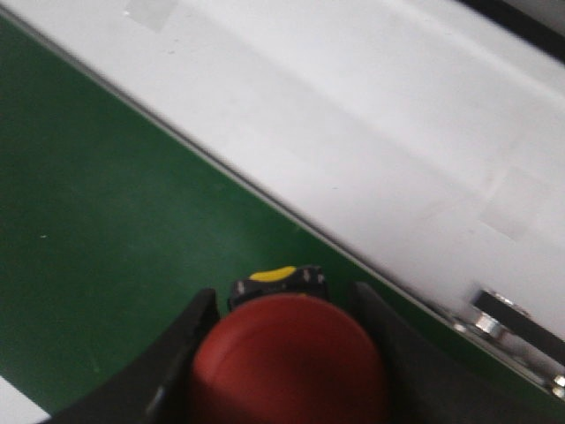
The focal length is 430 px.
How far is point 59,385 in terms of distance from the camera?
0.218m

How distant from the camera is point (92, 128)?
224 mm

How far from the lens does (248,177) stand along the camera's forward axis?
11.18 inches

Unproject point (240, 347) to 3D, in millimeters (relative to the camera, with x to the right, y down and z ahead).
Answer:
(-7, 27, 82)

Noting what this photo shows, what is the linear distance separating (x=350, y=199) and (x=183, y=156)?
113mm

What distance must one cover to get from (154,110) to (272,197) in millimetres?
98

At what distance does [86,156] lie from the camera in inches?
8.79

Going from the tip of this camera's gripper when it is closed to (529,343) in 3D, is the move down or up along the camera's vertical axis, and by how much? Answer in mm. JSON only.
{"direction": "down", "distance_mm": 39}

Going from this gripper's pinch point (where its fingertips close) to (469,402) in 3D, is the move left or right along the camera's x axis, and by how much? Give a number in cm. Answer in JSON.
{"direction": "right", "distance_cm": 2.4}

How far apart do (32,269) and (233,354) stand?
184 millimetres

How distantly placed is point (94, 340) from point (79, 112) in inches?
4.54

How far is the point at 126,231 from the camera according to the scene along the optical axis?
21.9 centimetres

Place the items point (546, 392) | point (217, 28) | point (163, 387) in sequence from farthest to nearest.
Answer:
point (217, 28)
point (546, 392)
point (163, 387)

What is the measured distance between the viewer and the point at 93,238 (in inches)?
8.69

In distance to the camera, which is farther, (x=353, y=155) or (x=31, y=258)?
(x=353, y=155)

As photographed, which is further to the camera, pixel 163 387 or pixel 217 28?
pixel 217 28

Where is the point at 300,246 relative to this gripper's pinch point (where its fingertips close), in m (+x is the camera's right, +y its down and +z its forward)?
(0.007, -0.010, 0.093)

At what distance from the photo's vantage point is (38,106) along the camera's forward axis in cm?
22.7

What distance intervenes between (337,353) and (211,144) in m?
0.223

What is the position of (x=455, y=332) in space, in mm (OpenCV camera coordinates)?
(79, 59, 197)

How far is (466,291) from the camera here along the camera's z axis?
0.267 metres

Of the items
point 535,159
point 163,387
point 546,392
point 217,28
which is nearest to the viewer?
point 163,387

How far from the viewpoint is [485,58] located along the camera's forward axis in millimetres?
276

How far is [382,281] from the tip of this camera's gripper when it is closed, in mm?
99

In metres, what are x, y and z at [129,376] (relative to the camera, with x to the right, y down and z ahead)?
(-0.025, 0.029, 0.074)

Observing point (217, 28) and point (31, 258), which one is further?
point (217, 28)

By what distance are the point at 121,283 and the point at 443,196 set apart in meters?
0.195
